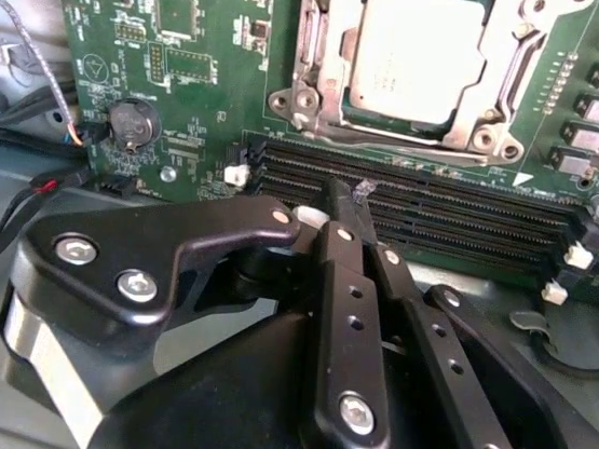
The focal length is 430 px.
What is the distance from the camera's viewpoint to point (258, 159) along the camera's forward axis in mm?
184

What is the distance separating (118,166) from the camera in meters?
0.22

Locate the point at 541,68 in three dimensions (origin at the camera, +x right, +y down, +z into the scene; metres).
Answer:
(0.085, -0.055, 0.149)

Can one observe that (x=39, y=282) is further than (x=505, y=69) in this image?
No

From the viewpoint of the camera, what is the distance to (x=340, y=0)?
5.75 inches

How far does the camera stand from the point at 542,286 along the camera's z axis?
0.18 metres

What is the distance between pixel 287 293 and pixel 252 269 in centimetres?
1.2

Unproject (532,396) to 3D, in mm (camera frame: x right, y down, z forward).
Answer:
(50, 37, 89)

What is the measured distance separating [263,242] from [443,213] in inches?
4.30

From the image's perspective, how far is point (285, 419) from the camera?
2.54 inches

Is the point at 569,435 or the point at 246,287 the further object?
the point at 246,287

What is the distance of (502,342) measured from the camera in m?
0.10

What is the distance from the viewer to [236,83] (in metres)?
0.18

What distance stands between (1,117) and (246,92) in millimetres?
147

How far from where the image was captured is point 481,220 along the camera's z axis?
0.598ft

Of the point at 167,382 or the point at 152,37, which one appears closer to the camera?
the point at 167,382

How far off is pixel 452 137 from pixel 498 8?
1.77 inches
